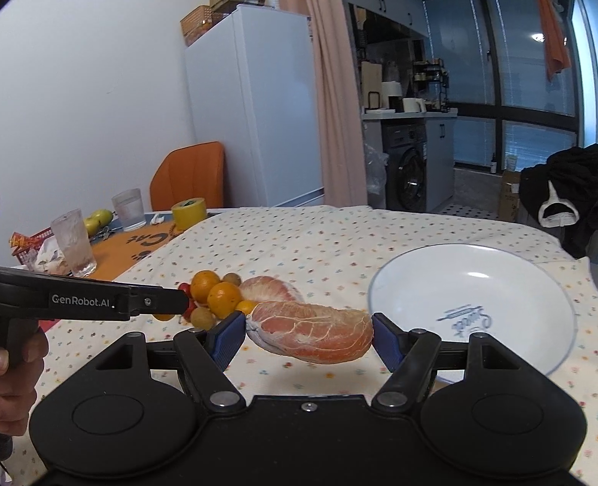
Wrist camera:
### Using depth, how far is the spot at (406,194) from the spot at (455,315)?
171.6 centimeters

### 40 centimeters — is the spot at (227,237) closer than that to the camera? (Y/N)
N

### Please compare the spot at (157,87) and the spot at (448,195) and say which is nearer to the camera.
the spot at (157,87)

